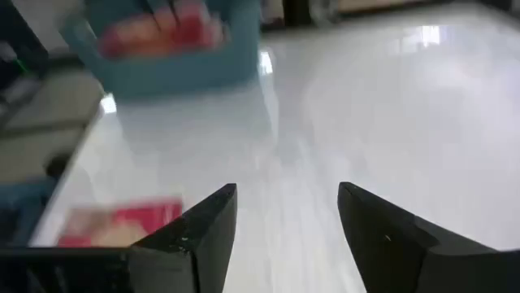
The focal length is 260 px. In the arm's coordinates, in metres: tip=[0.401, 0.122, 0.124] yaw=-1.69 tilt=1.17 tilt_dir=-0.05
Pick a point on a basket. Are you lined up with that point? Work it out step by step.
Basket: at (170, 69)
Where the gripper would land, going straight down: (302, 291)
Offset right in the picture ≈ -0.147 m
Offset up in the picture ≈ 0.266 m
Picture right, in the arm's axes = (cos(yaw), sin(yaw)) = (cos(-1.69), sin(-1.69)) = (-0.119, -0.993)
Picture up, in the arm's axes = (-sin(yaw), cos(yaw)) = (0.993, -0.119)
Move = offset right × picture right + offset up × picture up = -0.147 × (-0.119, -0.993) + 0.266 × (0.993, -0.119) = (0.282, 0.114) m
Target = tip + move = (0.401, 0.122) + (0.282, 0.114) = (0.683, 0.236) m
Distance to move = √(0.282² + 0.114²) = 0.304 m
Lined up (within 0.02 m)? 0.304 ≥ 0.02, so no
